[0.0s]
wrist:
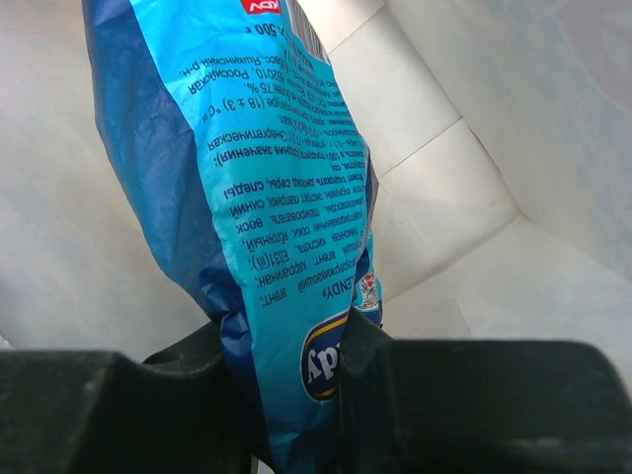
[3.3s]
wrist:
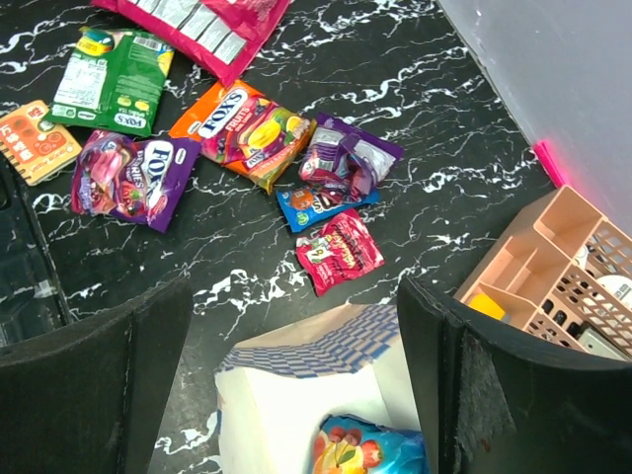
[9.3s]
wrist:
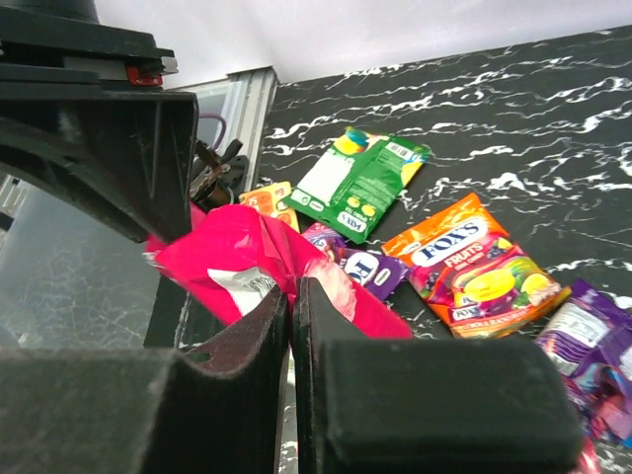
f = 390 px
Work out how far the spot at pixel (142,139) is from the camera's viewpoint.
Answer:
approx. 177 mm
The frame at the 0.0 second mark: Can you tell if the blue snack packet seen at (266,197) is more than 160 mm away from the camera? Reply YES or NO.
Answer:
NO
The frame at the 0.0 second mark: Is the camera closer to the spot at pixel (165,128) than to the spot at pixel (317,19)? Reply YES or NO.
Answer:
YES
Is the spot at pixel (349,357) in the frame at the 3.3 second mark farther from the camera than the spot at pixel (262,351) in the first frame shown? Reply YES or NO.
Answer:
YES
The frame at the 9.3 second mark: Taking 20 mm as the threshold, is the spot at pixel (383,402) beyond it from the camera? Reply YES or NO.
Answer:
YES
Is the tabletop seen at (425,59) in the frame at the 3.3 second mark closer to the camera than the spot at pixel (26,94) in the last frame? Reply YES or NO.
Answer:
NO
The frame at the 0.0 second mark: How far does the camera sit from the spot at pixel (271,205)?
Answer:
approx. 75 mm
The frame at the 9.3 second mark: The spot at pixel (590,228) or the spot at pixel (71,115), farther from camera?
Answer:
the spot at pixel (590,228)
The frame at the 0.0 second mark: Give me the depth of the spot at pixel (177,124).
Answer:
approx. 72 mm
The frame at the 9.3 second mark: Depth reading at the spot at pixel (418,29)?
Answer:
approx. 631 mm
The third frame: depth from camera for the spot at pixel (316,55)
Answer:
approx. 697 mm
